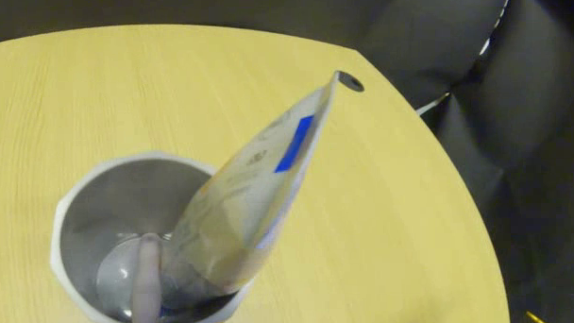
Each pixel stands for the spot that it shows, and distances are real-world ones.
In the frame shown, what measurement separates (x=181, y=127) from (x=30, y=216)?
0.17m

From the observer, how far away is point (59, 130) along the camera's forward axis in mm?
224

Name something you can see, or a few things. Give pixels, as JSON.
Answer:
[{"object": "toothpaste", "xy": [244, 191]}, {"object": "cup", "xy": [103, 220]}]

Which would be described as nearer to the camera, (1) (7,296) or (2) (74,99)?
(1) (7,296)

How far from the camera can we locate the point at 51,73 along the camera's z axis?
10.61 inches

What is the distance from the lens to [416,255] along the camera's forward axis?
32.5 centimetres

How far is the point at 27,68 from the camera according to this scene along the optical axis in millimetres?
261

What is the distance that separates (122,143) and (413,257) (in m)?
0.34

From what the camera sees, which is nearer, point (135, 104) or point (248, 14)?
point (135, 104)

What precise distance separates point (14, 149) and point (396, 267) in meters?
0.41

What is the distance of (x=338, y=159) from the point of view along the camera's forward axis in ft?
1.16

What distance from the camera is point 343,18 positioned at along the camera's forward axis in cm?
54.9

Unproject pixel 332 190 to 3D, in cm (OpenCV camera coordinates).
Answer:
(4.9, 3.2, 31.7)

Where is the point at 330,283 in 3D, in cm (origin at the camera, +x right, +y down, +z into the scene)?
(4.5, 11.7, 24.7)

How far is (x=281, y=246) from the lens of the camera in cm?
24.6

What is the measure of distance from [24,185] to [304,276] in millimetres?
256

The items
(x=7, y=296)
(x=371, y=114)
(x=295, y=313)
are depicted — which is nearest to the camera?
(x=7, y=296)

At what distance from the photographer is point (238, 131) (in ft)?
1.02
